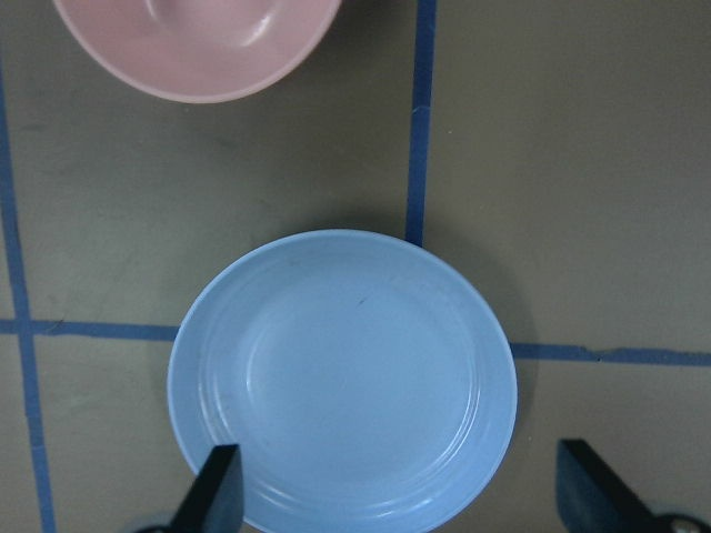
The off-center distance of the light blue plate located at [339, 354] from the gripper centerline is 2.3cm left.
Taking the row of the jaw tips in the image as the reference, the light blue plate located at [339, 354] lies above it.
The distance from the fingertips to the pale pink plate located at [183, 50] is 20.9cm.
